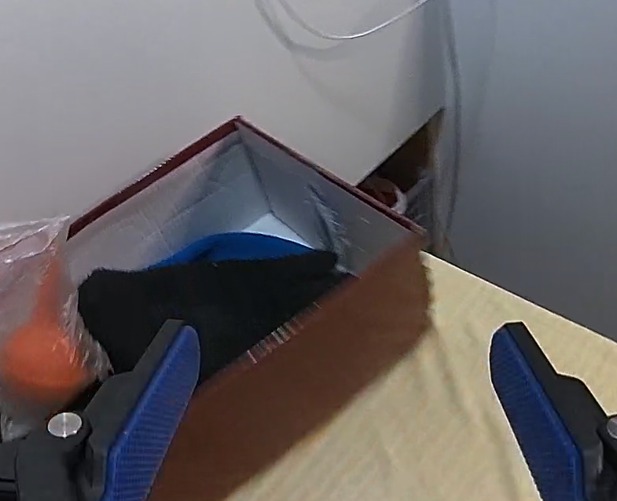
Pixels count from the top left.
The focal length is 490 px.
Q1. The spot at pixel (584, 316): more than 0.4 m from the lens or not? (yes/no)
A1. Yes.

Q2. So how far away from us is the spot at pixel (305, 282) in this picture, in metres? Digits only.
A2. 0.33

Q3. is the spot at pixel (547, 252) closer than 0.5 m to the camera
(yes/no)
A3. No.

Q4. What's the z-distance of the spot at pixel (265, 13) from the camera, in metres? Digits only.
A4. 0.39

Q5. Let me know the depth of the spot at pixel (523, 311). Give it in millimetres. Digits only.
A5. 303

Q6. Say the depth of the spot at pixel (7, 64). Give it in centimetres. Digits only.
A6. 26

